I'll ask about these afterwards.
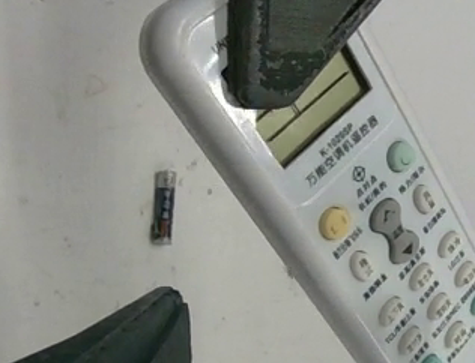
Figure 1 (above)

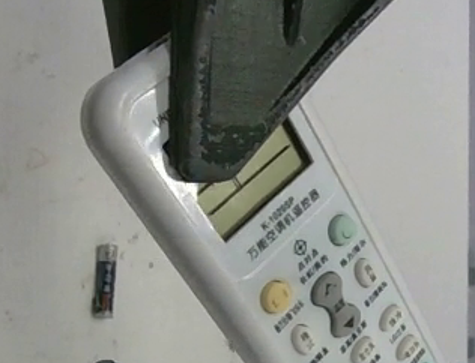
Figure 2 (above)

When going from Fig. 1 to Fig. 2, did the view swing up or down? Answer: Up
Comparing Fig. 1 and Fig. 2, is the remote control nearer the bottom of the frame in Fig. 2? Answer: Yes
